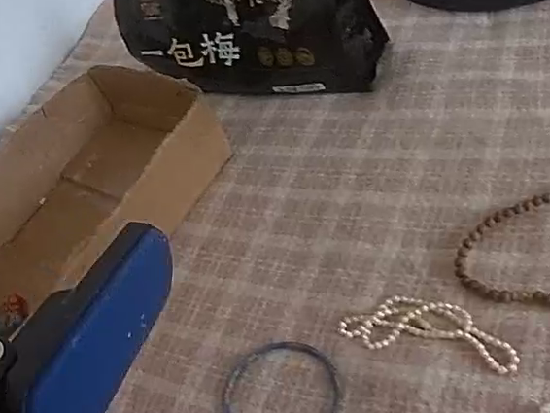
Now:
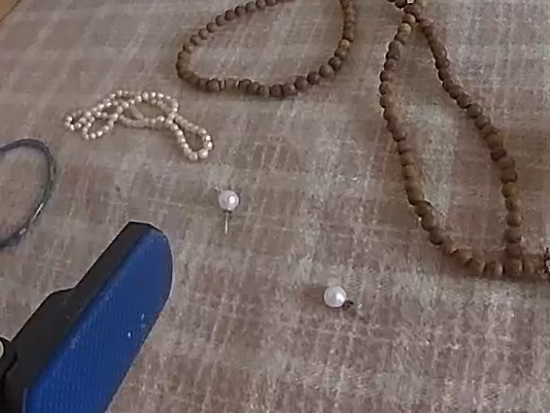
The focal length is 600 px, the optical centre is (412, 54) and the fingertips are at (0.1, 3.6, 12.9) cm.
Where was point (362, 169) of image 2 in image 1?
out of view
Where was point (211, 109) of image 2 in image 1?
[505, 320]
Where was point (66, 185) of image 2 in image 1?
[359, 396]
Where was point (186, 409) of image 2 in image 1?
out of view
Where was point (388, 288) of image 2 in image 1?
out of view
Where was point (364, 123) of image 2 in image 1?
out of view
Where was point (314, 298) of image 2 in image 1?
out of view
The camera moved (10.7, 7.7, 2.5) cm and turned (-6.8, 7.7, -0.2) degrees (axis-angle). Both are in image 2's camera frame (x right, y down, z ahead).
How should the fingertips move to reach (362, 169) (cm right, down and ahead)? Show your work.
In image 1: out of view, so can't triangulate
Estimated depth ≈ 24.4 cm
Right of the camera = (x - centre x) × depth / focal length = (362 - 412) × 24.4 / 600 = -2.0 cm
Down from the camera = (y - centre y) × depth / focal length = (169 - 54) × 24.4 / 600 = 4.7 cm
From the fingertips = (right, down, depth) - fingertips = (-2.0, 4.7, 24.4) - (0.1, 3.6, 12.9) = (-2.1, 1.1, 11.5) cm
Between the fingers? no
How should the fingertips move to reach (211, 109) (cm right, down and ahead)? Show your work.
In image 1: (505, 320)
Lens distortion: too large to triangulate
Estimated depth ≈ 28.1 cm
Right of the camera ≈ -9.8 cm
Down from the camera ≈ 2.7 cm
From the fingertips = (right, down, depth) - fingertips = (-9.8, 2.7, 28.1) - (0.1, 3.6, 12.9) = (-9.9, -0.9, 15.2) cm
Between the fingers? no
